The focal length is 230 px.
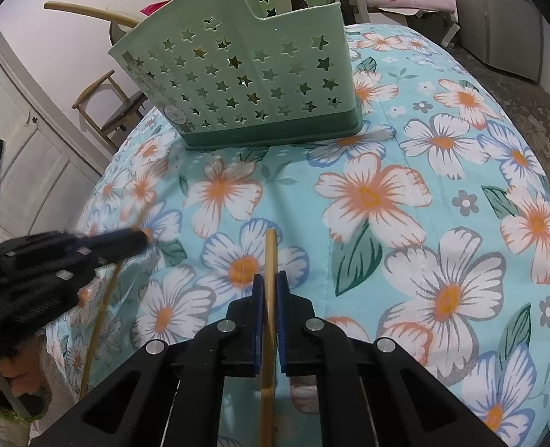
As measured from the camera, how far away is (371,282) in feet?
0.33

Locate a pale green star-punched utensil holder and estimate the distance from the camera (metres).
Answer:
(240,74), 0.131 metres

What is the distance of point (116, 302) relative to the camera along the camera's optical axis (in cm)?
14.8

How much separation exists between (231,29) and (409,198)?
0.14m

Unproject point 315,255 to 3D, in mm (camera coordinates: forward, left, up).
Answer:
(119, -21, -16)

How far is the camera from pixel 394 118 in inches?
5.86

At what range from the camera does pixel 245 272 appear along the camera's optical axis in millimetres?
127

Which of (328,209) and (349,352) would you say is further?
(328,209)

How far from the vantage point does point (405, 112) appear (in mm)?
146

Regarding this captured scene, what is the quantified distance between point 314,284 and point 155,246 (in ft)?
0.41

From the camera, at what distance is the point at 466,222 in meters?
0.09

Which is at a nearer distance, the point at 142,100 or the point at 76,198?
the point at 142,100

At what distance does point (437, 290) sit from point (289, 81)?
0.15 metres

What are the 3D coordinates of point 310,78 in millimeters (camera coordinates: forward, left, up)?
(128, -24, 94)

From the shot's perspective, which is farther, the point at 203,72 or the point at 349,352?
the point at 203,72

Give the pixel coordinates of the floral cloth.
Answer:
[402,202]

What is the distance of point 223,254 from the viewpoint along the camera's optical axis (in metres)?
0.14

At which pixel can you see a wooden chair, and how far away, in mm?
(108,100), 1132 mm

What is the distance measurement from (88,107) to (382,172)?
5.679ft

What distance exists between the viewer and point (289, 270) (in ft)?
0.39
